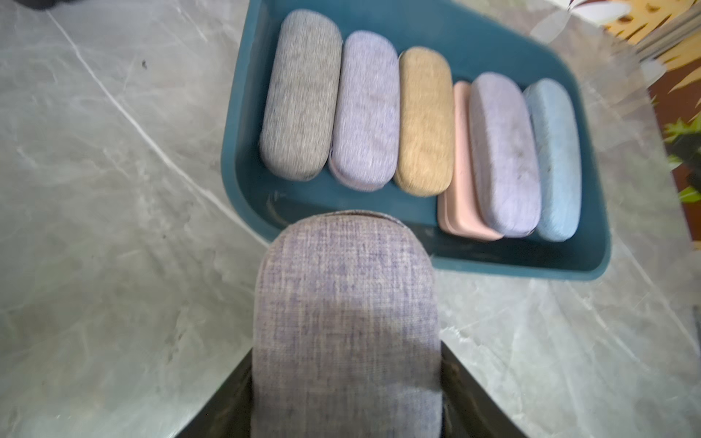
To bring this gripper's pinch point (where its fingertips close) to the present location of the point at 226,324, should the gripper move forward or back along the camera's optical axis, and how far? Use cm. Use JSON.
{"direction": "forward", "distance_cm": 9.3}

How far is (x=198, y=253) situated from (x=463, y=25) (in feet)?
1.087

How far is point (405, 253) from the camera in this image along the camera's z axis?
0.080 m

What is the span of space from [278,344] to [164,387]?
0.539ft

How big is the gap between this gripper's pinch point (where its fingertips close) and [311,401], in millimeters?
28

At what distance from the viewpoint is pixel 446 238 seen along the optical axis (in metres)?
0.264

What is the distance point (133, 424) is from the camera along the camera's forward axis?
160 millimetres

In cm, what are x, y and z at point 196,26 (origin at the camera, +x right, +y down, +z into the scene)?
(-14.5, -17.0, 23.5)

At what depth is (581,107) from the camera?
0.901 feet

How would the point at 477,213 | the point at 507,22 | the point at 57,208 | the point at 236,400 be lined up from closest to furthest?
the point at 236,400, the point at 57,208, the point at 477,213, the point at 507,22

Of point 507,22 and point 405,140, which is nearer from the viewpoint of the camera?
point 405,140

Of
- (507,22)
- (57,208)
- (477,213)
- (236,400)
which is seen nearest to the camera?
(236,400)

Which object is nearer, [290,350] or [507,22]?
[290,350]

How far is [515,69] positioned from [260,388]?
0.390 meters

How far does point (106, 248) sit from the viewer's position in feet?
0.578

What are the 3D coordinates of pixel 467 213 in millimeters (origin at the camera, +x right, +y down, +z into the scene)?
(117, -3, 241)

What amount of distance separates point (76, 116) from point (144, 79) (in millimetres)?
55

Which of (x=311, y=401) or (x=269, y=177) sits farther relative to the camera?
(x=269, y=177)

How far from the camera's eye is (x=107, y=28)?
21.0cm

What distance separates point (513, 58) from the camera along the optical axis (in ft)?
0.952

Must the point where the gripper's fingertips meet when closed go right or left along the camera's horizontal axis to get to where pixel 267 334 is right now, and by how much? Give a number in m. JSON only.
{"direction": "left", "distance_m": 0.024}

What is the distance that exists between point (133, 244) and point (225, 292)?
73mm

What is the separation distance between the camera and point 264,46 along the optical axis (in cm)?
19.8

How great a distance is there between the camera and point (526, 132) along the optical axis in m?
0.240

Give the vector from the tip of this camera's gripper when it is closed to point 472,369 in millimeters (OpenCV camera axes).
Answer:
(123, 92, 149)

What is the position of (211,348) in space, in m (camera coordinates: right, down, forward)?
(-0.102, 0.092, 0.182)

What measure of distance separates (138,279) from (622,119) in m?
0.729
